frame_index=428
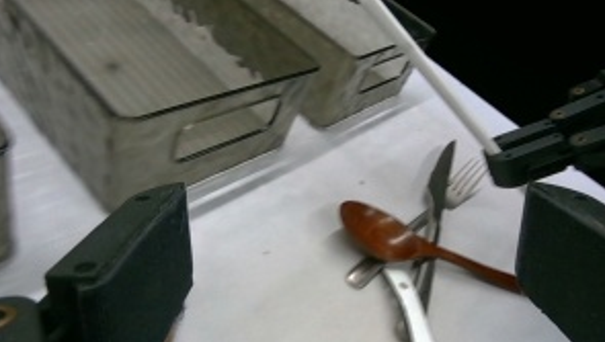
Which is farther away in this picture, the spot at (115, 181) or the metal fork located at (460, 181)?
The metal fork located at (460, 181)

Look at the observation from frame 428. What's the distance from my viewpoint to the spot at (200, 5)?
0.373 m

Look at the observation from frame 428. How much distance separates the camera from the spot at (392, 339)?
0.267 m

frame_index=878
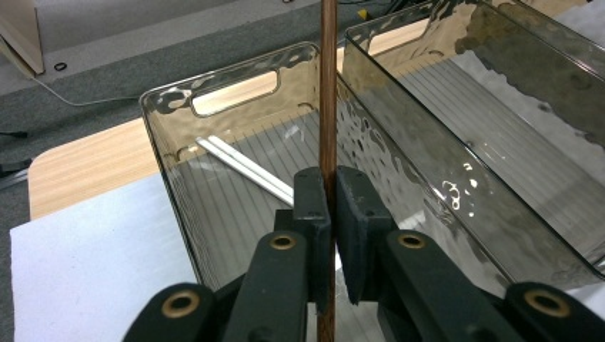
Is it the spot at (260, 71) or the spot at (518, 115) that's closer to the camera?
The spot at (260, 71)

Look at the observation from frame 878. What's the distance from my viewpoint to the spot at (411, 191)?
0.222 m

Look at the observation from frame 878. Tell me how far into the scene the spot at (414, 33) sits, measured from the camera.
0.334 m

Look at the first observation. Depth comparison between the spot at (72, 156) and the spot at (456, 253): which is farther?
The spot at (456, 253)

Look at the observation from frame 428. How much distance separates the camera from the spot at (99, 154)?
0.237 m

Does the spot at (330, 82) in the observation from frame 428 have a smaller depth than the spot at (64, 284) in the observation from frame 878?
No

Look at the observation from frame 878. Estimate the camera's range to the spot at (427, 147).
0.248 m

